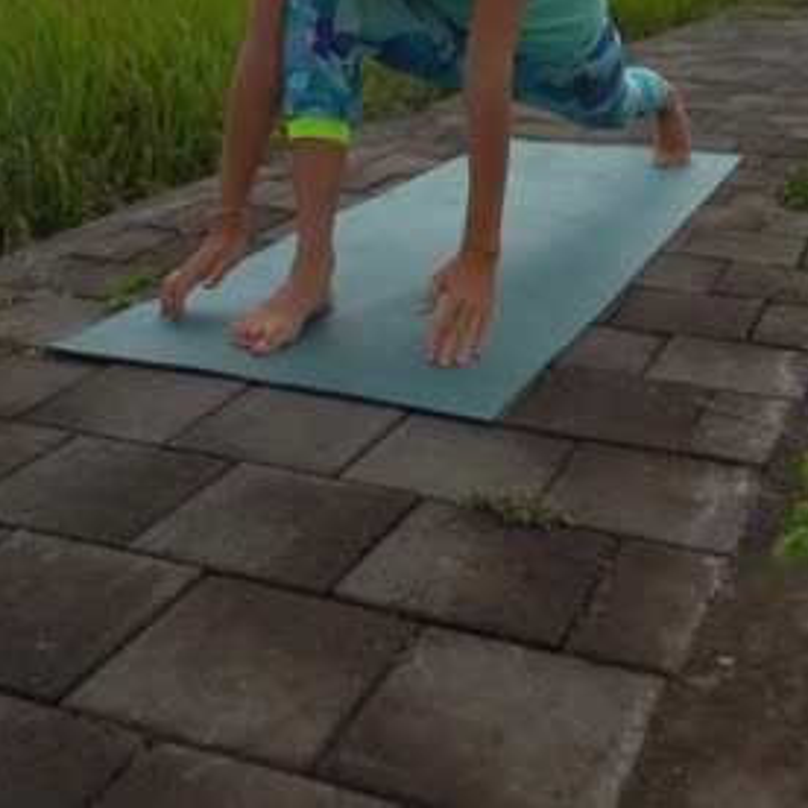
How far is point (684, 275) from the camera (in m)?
2.160
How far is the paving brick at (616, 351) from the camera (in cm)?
179.8
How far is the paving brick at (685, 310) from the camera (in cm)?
195.1
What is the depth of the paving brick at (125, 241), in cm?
236.1
